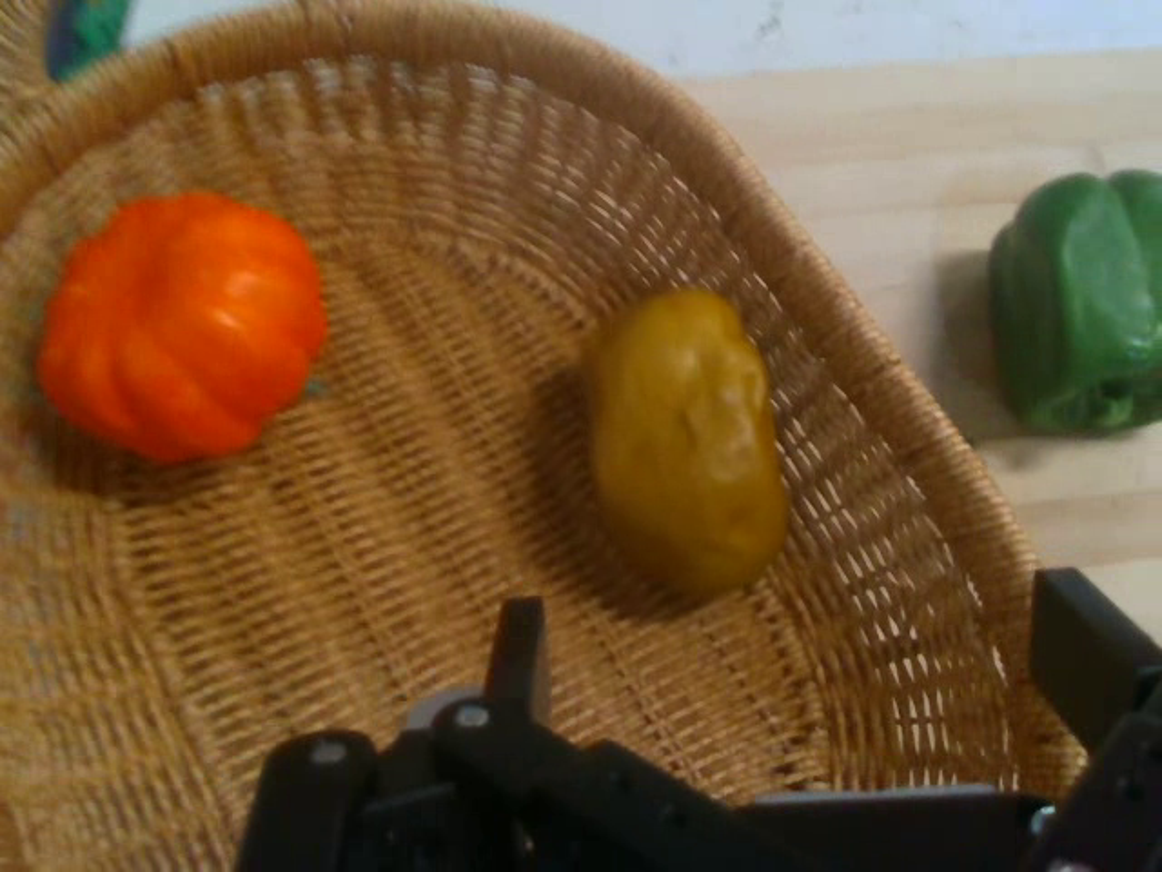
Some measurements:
Estimate the smooth potato's real width, not how big it looks in the image. -> 5.4 centimetres
Estimate how far the smooth potato at pixel x=689, y=444 lies from the ribbed orange tomato at pixel x=177, y=324 in the physical scene. -> 14.7 centimetres
teleop here, will the ribbed orange tomato fit between the pads at 4 centimetres open? -> No
Quick one: depth of the smooth potato? -> 31.3 centimetres
The ribbed orange tomato — depth? -> 30.7 centimetres
What is the longest dimension of the smooth potato? -> 9.3 centimetres
